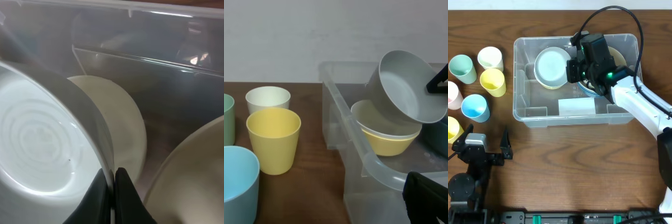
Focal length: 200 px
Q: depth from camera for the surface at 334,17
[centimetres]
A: 53.0 centimetres, roughly.
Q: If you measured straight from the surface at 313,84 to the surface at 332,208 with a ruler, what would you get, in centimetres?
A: It comes to 40.1 centimetres.
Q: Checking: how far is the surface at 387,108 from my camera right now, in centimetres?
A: Maybe 28.9 centimetres.
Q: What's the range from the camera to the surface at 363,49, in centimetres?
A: Looks like 59.2 centimetres.
